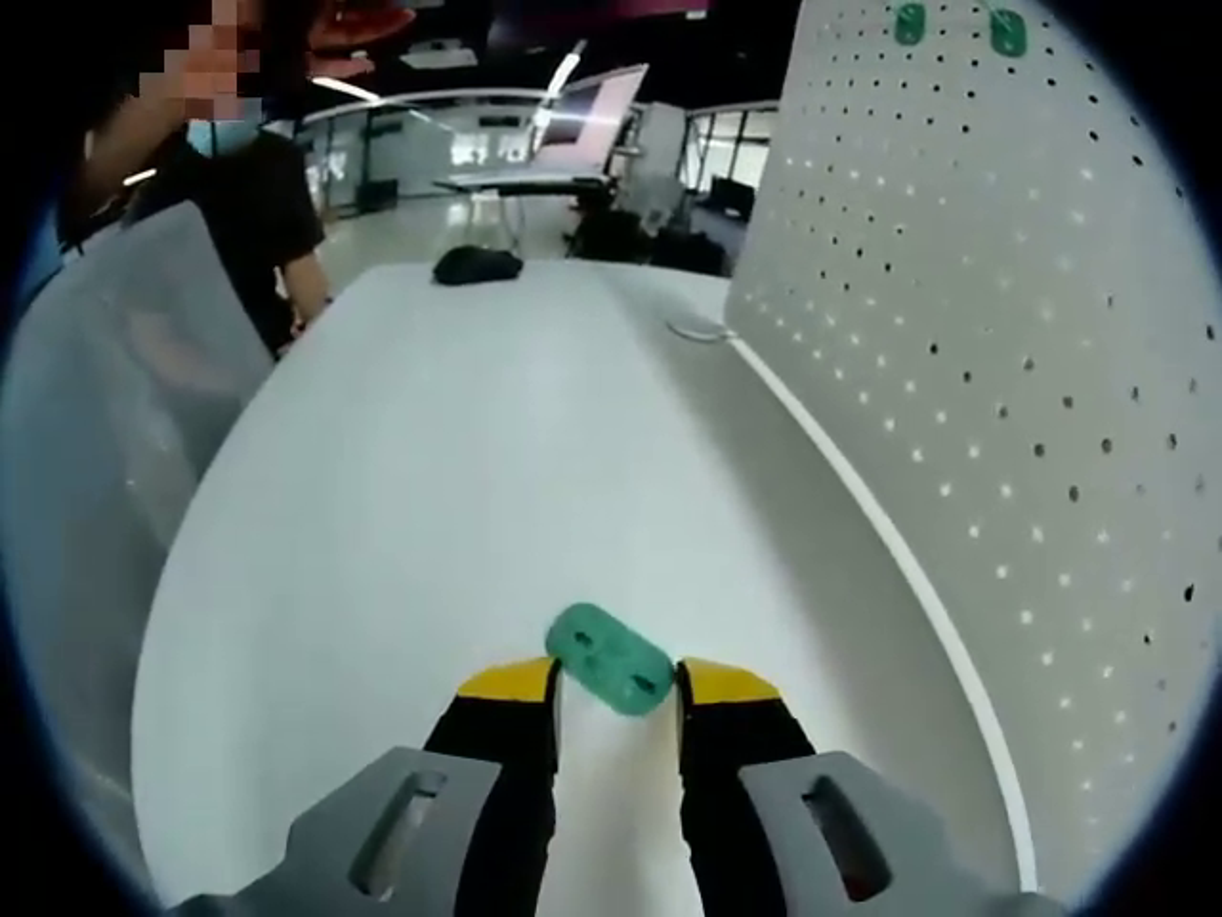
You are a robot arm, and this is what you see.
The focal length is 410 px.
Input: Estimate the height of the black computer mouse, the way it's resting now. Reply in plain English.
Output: In this pose, the height of the black computer mouse is 30mm.
